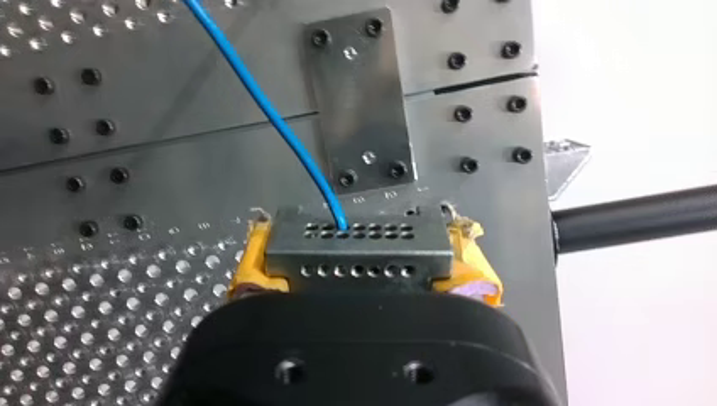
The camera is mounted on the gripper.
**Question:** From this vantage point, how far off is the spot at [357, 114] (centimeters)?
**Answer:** 30.8 centimeters

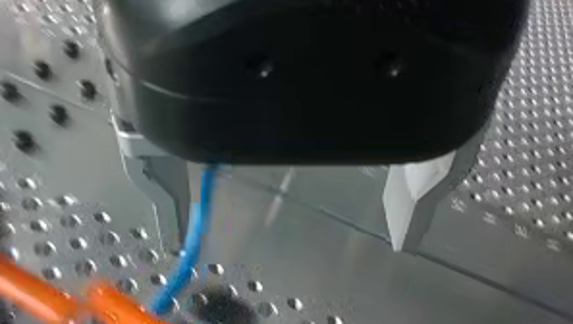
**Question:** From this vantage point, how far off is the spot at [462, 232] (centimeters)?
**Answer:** 34.4 centimeters

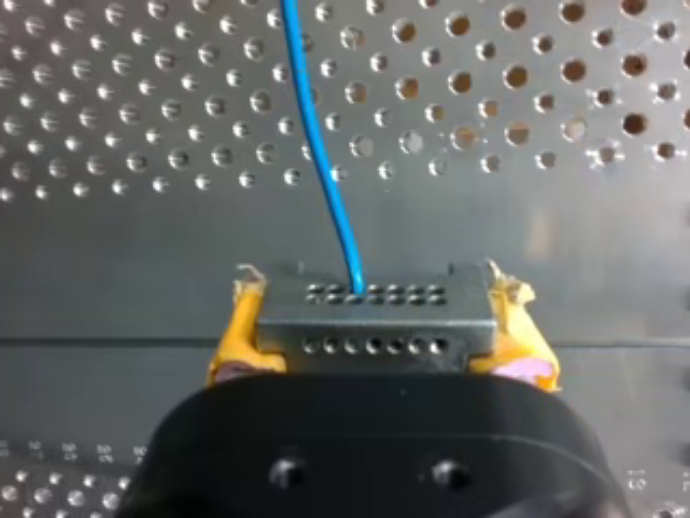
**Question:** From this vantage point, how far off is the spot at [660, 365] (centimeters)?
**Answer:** 23.6 centimeters

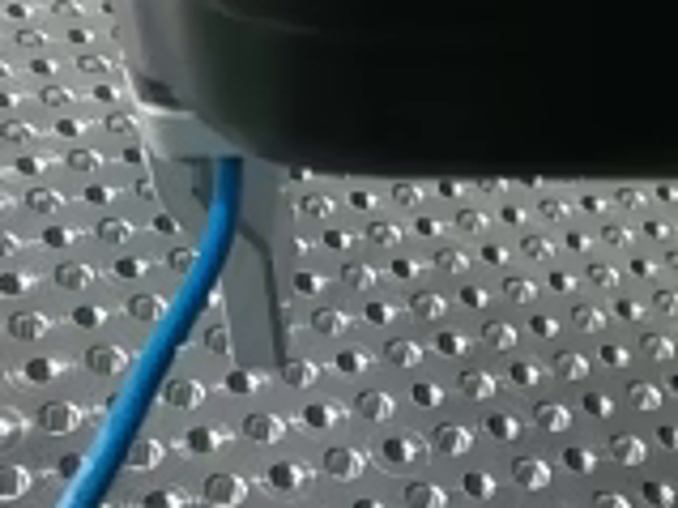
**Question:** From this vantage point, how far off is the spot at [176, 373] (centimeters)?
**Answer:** 30.4 centimeters

